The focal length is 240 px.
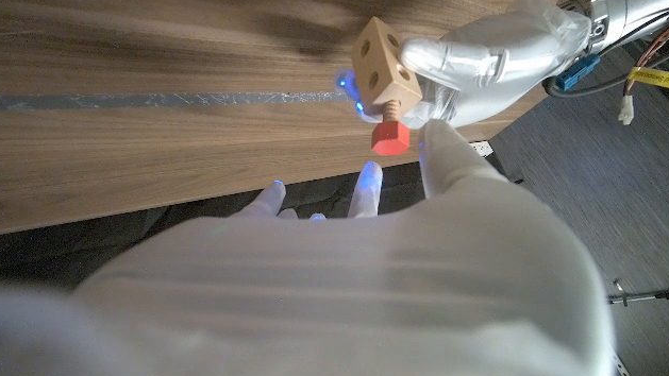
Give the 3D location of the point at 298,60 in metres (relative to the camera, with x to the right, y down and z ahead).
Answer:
(-0.044, -0.144, 0.295)

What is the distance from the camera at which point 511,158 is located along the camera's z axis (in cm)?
157.0

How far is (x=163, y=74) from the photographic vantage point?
25.2 cm

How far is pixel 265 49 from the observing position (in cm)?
26.9

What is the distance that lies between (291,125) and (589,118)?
170.9 centimetres

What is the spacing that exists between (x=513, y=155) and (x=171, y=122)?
1876 millimetres

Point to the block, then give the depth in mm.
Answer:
[382,63], 159 mm

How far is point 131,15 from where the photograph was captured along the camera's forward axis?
0.665 feet

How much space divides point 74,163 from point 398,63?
1.305ft

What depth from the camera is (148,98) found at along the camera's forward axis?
0.27 meters

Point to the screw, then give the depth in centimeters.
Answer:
[388, 133], 15.4 centimeters

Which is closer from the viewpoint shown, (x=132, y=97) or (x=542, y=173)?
(x=132, y=97)

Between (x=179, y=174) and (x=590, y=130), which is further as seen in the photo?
(x=590, y=130)

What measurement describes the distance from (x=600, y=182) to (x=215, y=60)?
5.934 ft

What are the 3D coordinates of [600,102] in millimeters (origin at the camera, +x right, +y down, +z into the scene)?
(1400, -414, 1239)

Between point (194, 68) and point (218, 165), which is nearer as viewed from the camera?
point (194, 68)

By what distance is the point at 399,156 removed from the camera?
681 millimetres

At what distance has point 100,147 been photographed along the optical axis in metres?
0.30

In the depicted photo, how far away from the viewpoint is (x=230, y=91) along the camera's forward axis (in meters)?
0.30
